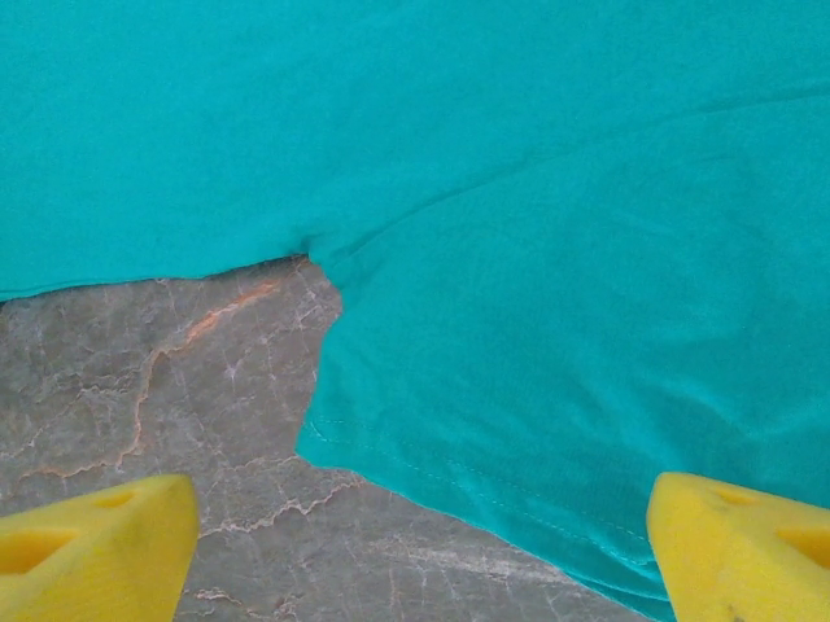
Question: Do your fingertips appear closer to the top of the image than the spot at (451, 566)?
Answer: yes

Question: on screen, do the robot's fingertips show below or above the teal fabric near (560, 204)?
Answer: below

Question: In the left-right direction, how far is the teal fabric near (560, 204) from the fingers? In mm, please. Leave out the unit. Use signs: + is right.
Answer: 42

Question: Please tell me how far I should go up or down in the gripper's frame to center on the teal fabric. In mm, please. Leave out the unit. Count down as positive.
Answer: -34

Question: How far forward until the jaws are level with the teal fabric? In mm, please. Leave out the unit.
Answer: 81

